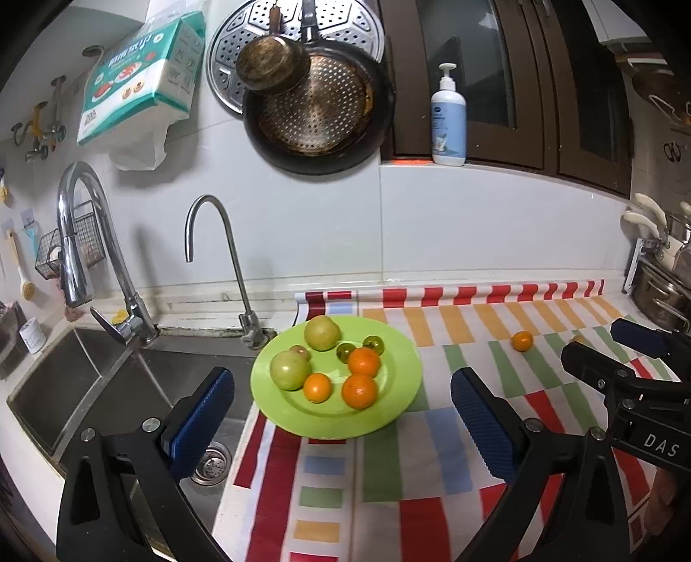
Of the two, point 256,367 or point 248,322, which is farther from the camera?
point 248,322

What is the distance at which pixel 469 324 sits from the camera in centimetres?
40.9

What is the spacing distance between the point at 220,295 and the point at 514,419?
521 mm

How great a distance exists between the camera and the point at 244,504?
0.601 ft

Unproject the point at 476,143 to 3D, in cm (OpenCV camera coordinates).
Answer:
(25.4, -28.4, 39.8)

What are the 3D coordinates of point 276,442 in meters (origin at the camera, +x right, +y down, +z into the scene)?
(-0.072, 0.162, 0.250)

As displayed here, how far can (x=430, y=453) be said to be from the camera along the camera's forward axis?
8.90 inches

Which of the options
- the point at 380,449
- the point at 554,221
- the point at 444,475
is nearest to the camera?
the point at 444,475

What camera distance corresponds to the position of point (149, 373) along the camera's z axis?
375 millimetres

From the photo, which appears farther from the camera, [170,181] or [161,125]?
[170,181]

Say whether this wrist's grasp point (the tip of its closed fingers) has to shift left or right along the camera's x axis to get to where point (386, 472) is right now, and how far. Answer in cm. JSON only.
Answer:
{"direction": "right", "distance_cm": 4.3}

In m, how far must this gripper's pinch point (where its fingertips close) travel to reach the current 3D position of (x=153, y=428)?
0.092

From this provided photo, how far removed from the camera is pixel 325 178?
0.389 meters

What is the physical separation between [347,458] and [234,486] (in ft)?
0.400

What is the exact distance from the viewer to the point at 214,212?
42.1 centimetres

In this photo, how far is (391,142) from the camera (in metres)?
0.413

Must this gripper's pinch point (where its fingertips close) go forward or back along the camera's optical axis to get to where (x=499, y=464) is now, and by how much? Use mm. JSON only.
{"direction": "back", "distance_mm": 71}

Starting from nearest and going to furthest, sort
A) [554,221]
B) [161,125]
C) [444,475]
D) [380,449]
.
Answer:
1. [444,475]
2. [380,449]
3. [161,125]
4. [554,221]

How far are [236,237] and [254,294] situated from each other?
0.373 feet

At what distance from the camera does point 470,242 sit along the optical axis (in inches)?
16.81

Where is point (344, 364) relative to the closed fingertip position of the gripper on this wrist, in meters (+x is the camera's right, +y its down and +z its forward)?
(0.003, 0.060, 0.219)

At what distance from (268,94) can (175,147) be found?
0.213 meters

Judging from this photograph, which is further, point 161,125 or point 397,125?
point 397,125

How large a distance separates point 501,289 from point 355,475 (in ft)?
1.336

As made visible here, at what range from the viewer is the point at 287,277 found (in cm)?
48.0

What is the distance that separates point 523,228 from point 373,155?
0.308 metres

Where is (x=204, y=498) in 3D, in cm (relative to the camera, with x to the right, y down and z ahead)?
(-14.5, 21.5, 18.9)
